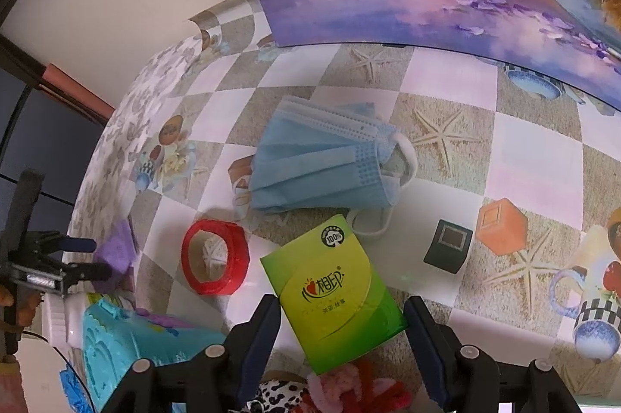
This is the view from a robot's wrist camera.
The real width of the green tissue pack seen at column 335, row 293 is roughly 44 mm.
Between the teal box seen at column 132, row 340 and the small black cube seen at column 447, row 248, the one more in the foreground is the teal box.
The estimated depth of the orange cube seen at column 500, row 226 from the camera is 123 mm.
